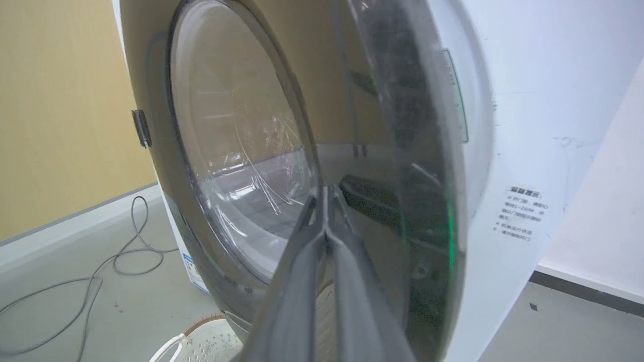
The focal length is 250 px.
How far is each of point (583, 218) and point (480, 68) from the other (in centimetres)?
70.7

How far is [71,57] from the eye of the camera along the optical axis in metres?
0.701

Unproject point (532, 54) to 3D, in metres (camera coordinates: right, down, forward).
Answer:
(0.146, -0.086, 0.164)

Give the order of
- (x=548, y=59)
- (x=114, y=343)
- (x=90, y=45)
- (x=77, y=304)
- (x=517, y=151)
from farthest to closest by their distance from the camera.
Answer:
(x=90, y=45), (x=77, y=304), (x=114, y=343), (x=517, y=151), (x=548, y=59)

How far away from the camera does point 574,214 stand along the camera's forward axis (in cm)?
60.6

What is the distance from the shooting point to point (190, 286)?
68.6cm

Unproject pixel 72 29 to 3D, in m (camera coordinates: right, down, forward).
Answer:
(-0.730, -0.440, 0.678)

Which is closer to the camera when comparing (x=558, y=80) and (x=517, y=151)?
(x=558, y=80)

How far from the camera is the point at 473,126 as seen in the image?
0.693ft

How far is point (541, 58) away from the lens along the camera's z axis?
16.2 centimetres

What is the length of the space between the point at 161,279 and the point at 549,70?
0.901 m

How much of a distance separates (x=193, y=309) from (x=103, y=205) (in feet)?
2.079

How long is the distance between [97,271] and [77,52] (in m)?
0.668

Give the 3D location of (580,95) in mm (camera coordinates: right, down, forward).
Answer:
(177, -57, 159)

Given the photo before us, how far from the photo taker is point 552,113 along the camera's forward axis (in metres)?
0.171

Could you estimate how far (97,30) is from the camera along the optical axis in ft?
2.404

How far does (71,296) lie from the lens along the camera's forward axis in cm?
63.9

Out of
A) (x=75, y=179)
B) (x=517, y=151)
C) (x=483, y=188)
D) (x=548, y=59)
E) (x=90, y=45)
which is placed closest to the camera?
(x=548, y=59)

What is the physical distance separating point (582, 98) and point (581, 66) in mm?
21

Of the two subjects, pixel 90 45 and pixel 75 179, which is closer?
pixel 90 45

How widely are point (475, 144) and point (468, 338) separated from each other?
9.25 inches

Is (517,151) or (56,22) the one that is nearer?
(517,151)

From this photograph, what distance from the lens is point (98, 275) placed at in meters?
0.711
